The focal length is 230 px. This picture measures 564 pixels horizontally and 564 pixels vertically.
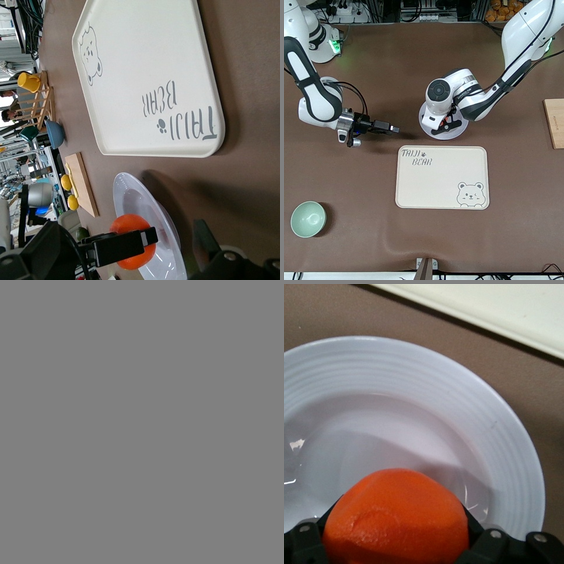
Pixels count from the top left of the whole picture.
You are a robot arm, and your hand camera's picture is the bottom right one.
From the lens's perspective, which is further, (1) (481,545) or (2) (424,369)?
(2) (424,369)

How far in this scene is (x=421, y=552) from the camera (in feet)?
0.29

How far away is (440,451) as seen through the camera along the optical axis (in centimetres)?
15.3

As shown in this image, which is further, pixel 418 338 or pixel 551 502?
pixel 551 502

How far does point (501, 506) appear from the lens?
14.6 cm

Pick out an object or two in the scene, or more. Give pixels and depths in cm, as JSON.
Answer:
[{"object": "orange", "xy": [396, 514], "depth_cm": 9.6}]

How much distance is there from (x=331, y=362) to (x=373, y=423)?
4.7 cm

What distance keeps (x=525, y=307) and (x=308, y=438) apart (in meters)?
0.16

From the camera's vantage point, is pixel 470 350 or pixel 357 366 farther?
pixel 470 350

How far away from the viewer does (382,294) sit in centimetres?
13.7

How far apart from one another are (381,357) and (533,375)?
0.312 ft

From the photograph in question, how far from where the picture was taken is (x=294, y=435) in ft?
0.48

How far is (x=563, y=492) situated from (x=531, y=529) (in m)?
0.04

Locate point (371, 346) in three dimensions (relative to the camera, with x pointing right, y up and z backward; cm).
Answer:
(-2.7, 4.0, -11.6)

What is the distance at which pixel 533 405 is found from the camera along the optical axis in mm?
150

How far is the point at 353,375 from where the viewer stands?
0.12 meters

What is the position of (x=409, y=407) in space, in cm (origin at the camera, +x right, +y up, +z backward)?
(-0.9, 1.0, -13.9)

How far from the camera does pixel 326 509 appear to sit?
0.581ft
